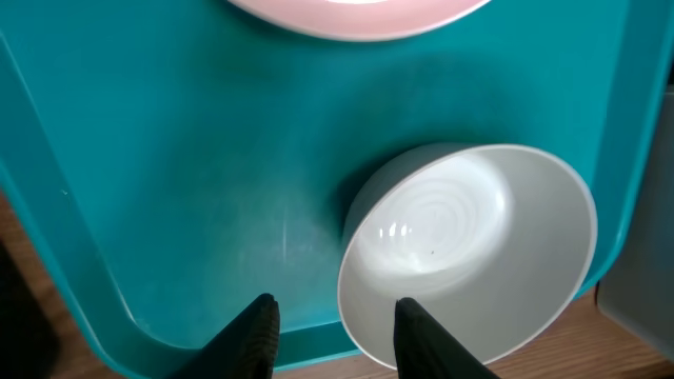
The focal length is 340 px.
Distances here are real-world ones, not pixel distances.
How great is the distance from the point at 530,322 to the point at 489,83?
0.124 meters

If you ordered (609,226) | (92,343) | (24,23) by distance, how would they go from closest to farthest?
1. (24,23)
2. (92,343)
3. (609,226)

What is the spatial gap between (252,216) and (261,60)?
7.6cm

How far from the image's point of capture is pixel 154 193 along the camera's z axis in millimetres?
163

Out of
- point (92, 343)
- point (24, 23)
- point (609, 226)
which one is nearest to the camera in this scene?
point (24, 23)

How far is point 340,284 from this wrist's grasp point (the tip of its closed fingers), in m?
0.049

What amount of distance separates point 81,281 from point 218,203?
75mm

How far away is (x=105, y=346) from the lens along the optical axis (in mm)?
175

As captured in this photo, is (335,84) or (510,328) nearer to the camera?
(335,84)

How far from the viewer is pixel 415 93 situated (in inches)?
6.47

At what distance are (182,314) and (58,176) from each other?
9.4 cm

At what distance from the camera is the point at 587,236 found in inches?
6.08

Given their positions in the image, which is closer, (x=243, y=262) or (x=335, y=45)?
(x=335, y=45)

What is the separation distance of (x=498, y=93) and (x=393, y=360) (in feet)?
0.470

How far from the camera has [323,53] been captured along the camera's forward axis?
0.152 metres

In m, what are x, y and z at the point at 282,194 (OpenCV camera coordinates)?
(-0.028, 0.002, 0.173)

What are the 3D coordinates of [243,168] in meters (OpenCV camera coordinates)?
(-0.046, -0.011, 0.166)

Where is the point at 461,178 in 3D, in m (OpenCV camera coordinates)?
(0.066, -0.007, 0.183)

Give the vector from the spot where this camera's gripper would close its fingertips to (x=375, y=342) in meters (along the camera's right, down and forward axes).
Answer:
(0.019, 0.041, 0.072)

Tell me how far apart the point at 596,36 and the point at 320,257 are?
7.08 inches

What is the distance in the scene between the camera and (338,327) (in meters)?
0.208

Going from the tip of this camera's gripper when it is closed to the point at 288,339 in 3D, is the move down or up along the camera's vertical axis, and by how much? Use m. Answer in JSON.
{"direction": "down", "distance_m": 0.056}

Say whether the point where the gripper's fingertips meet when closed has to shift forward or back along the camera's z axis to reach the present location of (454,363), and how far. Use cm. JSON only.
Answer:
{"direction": "back", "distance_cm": 3.6}

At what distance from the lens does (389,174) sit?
6.06 inches

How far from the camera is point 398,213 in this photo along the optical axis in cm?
18.6

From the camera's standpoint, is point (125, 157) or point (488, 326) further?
point (488, 326)

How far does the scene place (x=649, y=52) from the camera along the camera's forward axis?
0.164 m
